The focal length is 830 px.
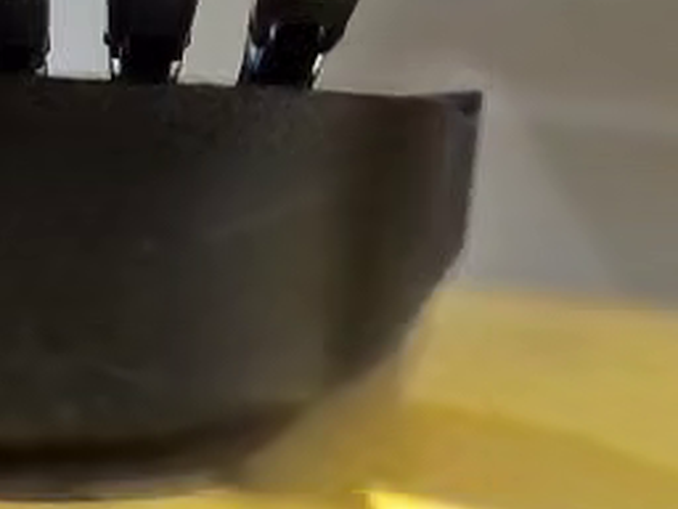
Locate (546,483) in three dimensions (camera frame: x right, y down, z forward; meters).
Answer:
(0.035, 0.041, 0.159)

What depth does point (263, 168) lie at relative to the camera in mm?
104

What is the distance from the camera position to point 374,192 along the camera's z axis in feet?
0.375

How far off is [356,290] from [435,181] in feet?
0.065

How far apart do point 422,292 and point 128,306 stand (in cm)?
4.7

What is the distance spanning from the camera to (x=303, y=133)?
0.356ft

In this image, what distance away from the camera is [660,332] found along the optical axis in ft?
0.805

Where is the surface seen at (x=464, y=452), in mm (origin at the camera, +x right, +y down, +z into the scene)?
(22, 36, 162)

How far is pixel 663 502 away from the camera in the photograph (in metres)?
0.162

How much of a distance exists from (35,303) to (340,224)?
0.040m

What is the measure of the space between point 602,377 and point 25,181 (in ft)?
0.490

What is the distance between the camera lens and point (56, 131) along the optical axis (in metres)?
0.096

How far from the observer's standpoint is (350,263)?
0.114 meters

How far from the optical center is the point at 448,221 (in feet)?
0.430

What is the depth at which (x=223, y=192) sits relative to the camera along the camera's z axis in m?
0.101

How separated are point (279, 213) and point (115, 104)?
0.024 m

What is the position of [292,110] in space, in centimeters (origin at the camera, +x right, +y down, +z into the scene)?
(-0.6, -1.8, 11.1)
